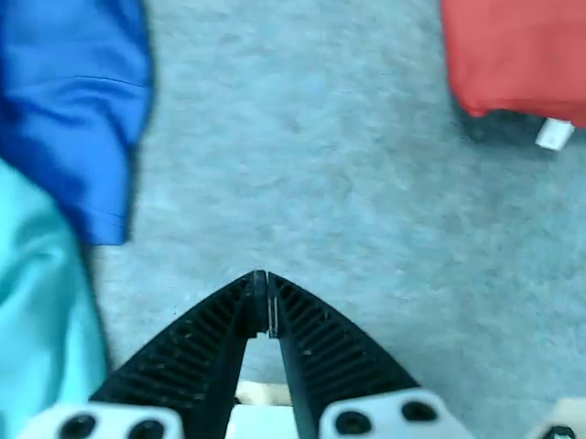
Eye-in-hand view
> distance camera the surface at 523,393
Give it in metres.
About 0.276 metres
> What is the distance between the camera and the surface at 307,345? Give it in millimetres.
About 96 millimetres
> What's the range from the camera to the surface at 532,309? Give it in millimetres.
About 271 millimetres
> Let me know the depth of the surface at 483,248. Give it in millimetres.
About 265 millimetres
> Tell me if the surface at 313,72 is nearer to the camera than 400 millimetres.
Yes
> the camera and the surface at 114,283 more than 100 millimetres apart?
Yes
